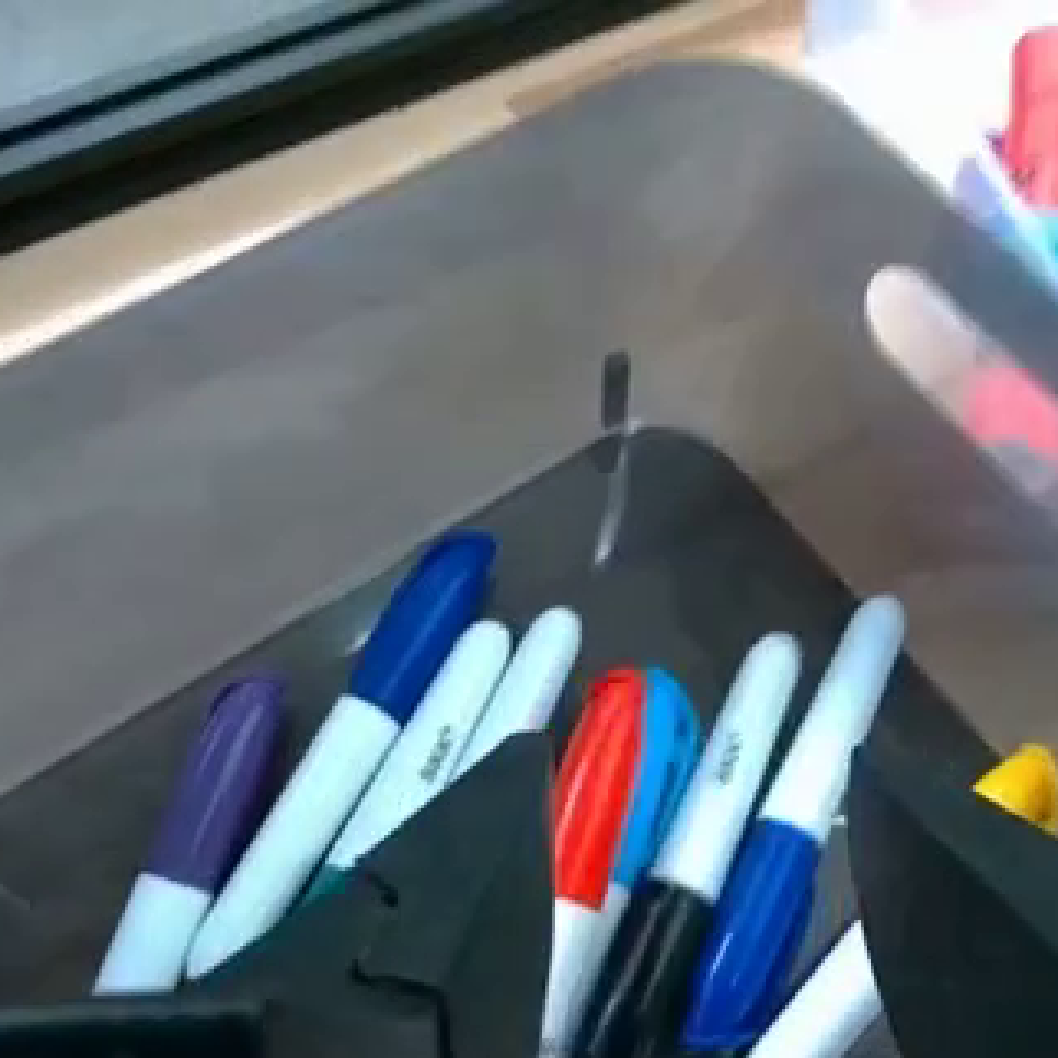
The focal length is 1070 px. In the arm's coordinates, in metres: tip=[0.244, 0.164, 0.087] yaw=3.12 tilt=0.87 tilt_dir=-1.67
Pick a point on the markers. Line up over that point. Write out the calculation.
Markers: at (642, 806)
Where the gripper would land: (641, 933)
Error right in the picture ≈ 0.000 m
Error up in the picture ≈ 0.020 m
Picture right, in the arm's axes = (cos(yaw), sin(yaw)) = (cos(3.12), sin(3.12)) = (-1.000, 0.022)
Picture up, in the arm's axes = (-sin(yaw), cos(yaw)) = (-0.022, -1.000)
Move = error right · picture right + error up · picture up = 0.000 · (-1.000, 0.022) + 0.020 · (-0.022, -1.000) = (0.000, -0.020) m
New position = tip + move = (0.244, 0.164) + (0.000, -0.020) = (0.244, 0.144) m
Length of the move = √(0.000² + (-0.020)²) = 0.02000 m
Lined up before the move (within 0.02 m)? 0.02000 ≥ 0.02, so no
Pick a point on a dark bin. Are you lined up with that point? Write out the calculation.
Dark bin: at (547, 464)
Where the gripper would land: (641, 933)
Error right in the picture ≈ -0.019 m
Error up in the picture ≈ 0.096 m
Picture right, in the arm's axes = (cos(yaw), sin(yaw)) = (cos(3.12), sin(3.12)) = (-1.000, 0.022)
Picture up, in the arm's axes = (-sin(yaw), cos(yaw)) = (-0.022, -1.000)
Move = error right · picture right + error up · picture up = -0.019 · (-1.000, 0.022) + 0.096 · (-0.022, -1.000) = (0.017, -0.096) m
New position = tip + move = (0.244, 0.164) + (0.017, -0.096) = (0.261, 0.068) m
Length of the move = √(0.017² + (-0.096)²) = 0.097 m
Lined up (within 0.02 m)? 0.097 ≥ 0.02, so no
